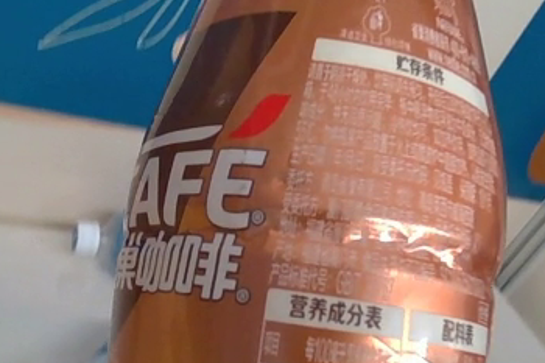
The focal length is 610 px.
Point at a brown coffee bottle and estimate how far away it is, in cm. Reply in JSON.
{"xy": [319, 240], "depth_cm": 6.8}
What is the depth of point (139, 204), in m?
0.081
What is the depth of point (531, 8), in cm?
63.7
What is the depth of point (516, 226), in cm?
91.3
